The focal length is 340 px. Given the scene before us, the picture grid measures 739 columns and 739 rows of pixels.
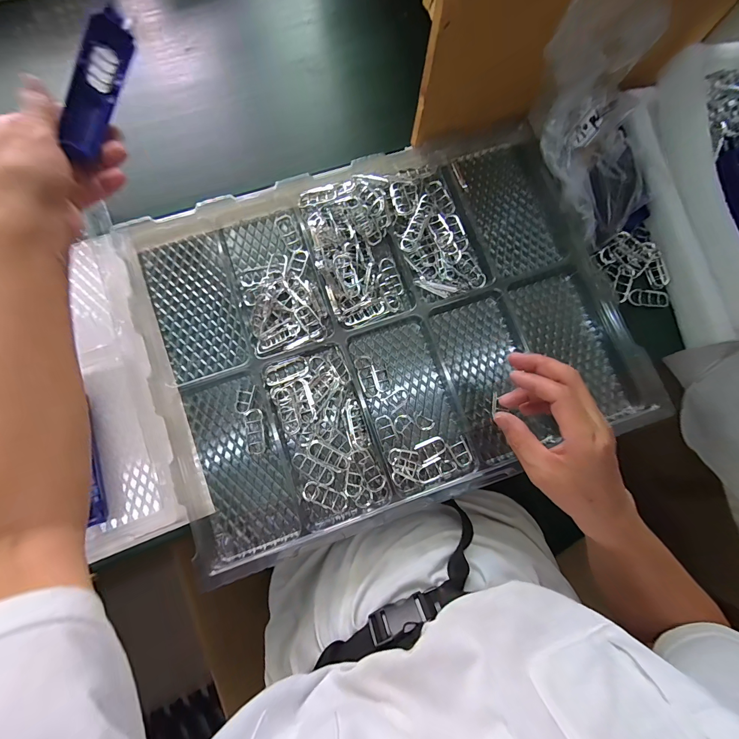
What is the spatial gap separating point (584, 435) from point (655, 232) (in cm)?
34.8

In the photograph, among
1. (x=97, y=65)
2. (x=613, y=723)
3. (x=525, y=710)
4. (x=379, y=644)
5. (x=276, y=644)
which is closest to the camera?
(x=613, y=723)

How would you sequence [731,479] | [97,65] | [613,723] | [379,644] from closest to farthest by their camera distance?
[613,723] → [379,644] → [97,65] → [731,479]

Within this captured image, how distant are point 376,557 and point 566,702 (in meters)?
0.200

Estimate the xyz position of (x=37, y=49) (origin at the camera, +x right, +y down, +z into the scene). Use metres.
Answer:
(-0.524, -0.506, 0.534)

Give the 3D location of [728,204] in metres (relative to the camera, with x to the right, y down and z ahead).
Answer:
(0.419, -0.193, 0.396)

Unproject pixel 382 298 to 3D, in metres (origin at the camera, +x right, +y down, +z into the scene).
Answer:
(0.016, -0.087, 0.419)

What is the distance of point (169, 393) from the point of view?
0.393 metres

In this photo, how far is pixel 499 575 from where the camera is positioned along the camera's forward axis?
35.8 cm

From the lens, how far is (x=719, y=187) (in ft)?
1.331

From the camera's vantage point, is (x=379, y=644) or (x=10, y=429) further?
(x=379, y=644)

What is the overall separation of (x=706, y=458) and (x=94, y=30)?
120.5cm

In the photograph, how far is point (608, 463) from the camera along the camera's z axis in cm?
27.6

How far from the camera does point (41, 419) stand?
0.242m

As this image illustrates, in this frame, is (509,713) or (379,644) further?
(379,644)

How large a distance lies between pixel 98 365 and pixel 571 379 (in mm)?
515

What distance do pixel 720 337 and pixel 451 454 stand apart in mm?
342

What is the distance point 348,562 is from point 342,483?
10.1 cm

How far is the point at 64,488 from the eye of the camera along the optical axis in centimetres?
24.8

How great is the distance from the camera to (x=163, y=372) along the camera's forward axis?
1.303ft

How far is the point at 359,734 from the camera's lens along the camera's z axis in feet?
0.746

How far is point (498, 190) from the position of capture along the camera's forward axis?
1.530 ft
